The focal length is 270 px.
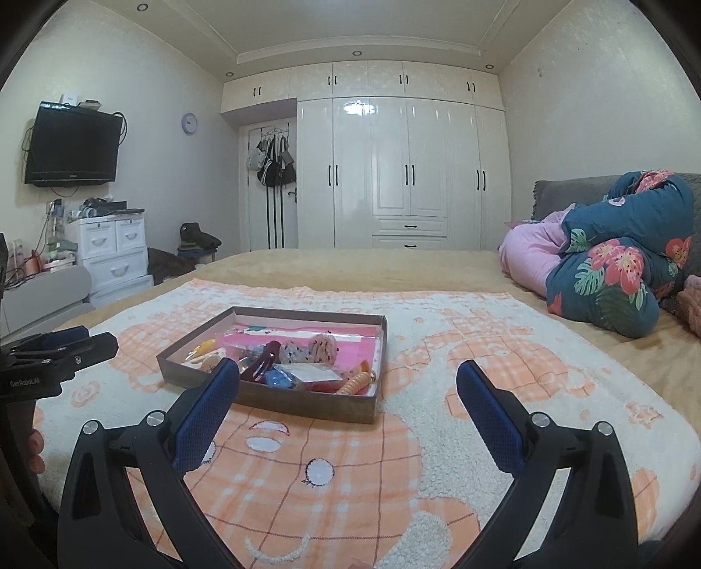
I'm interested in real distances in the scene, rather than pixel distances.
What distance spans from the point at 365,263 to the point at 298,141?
208.9cm

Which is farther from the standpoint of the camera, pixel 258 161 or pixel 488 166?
pixel 258 161

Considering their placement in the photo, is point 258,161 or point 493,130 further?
point 258,161

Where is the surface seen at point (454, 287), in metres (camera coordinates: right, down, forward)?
(0.337, -0.001, 0.803)

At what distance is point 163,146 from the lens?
5.703 feet

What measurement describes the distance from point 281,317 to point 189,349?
0.18m

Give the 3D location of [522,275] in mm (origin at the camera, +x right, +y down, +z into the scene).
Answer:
(577, -42, 754)

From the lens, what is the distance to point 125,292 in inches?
47.72

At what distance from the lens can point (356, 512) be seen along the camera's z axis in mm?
146

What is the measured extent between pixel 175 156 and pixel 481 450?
285.2cm

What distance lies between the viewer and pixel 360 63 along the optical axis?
225.6 centimetres

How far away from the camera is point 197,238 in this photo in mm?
2221

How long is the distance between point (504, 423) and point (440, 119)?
3.11m

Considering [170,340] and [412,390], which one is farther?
[170,340]

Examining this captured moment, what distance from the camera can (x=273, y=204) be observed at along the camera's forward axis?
10.808 feet

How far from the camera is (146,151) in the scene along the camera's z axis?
1544 millimetres

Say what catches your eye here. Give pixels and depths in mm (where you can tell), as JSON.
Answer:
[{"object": "orange coil tie", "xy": [357, 383]}, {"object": "dark red hair clip", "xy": [263, 365], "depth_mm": 326}]

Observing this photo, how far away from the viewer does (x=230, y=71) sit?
216.3 cm
